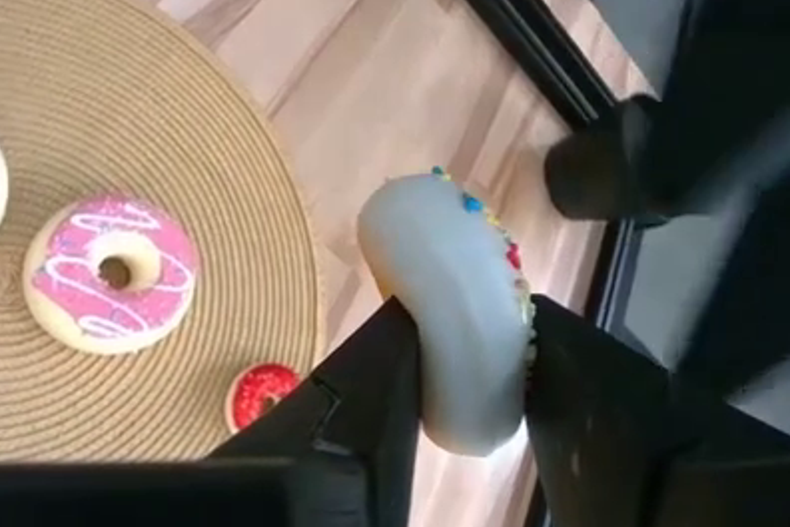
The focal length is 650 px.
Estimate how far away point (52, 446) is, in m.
0.312
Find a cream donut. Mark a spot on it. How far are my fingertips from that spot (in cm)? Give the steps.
Where the fingertips would meet: at (483, 327), depth ≈ 10.9 cm
Cream donut: at (453, 326), depth ≈ 9.1 cm
Forward = object depth - fingertip depth = 9.1 - 10.9 = -1.8 cm
Right of the fingertips ≈ -0.6 cm
Down from the fingertips ≈ -0.3 cm
Straight-line distance = √(forward² + right² + down²) = √((-1.8)² + (-0.6)² + (-0.3)²) = 1.9 cm
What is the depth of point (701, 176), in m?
0.091
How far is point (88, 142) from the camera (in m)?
0.355
